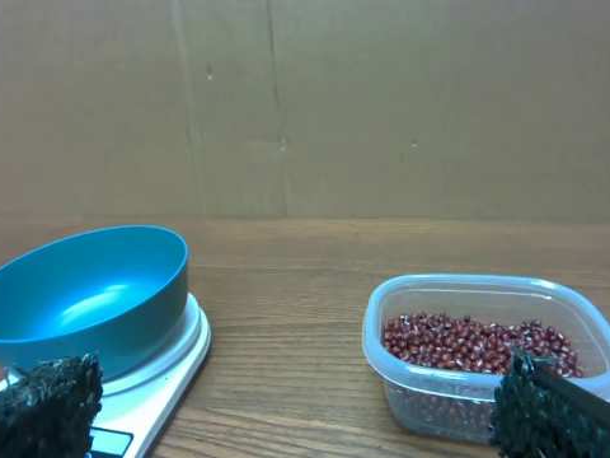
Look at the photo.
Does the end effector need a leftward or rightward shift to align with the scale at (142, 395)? left
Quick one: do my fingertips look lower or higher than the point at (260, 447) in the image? higher
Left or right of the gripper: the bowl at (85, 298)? left
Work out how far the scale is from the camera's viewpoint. 31.4 cm
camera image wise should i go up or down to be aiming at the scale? down
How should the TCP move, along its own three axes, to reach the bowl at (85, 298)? left 21.2 cm, down 15.5 cm and forward 25.7 cm
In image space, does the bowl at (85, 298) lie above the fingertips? yes
